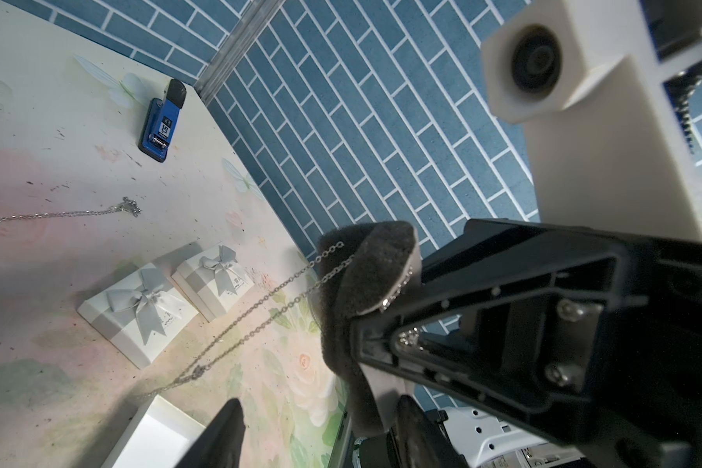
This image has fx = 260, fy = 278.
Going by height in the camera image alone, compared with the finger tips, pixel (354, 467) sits lower.
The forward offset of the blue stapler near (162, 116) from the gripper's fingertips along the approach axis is 37 centimeters.
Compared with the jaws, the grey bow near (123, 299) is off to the left.
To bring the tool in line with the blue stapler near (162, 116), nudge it left.
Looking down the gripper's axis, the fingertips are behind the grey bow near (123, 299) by 13 centimeters.
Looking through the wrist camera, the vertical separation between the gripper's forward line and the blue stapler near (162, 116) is 8 centimeters up.
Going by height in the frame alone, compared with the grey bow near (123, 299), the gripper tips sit lower.
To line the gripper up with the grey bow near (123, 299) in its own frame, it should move 18 centimeters left and 6 centimeters down.
